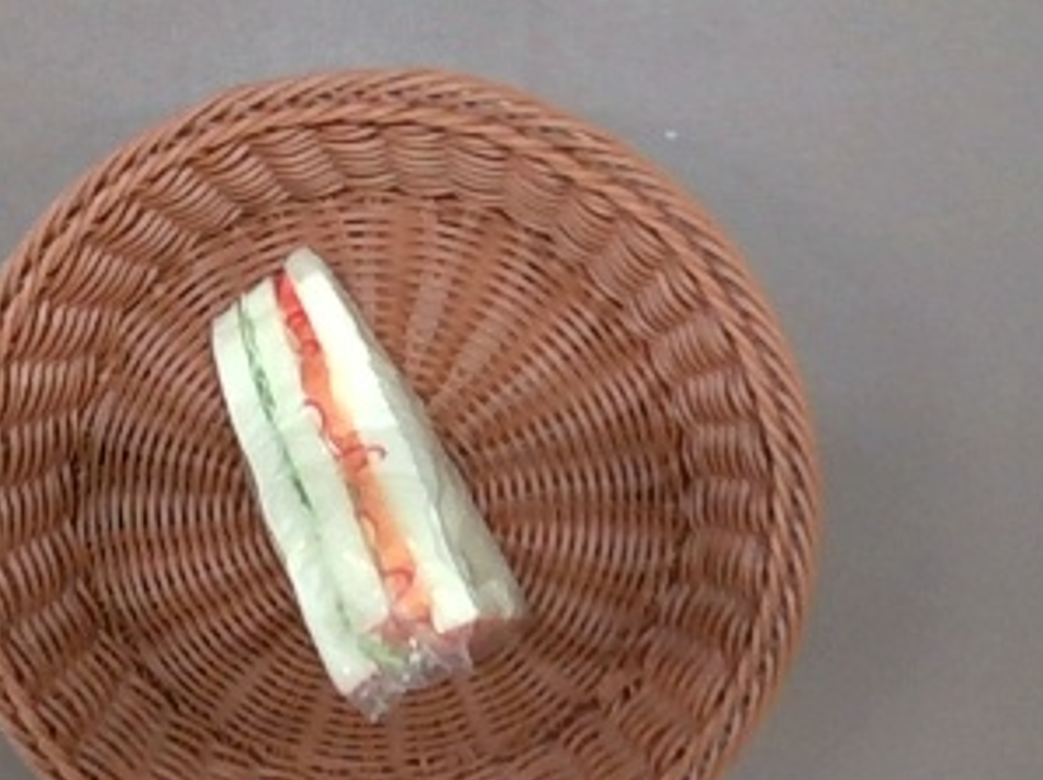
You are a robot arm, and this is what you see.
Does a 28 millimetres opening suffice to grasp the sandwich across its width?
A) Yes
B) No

B)

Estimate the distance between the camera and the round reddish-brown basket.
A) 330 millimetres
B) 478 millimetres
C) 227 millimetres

B)

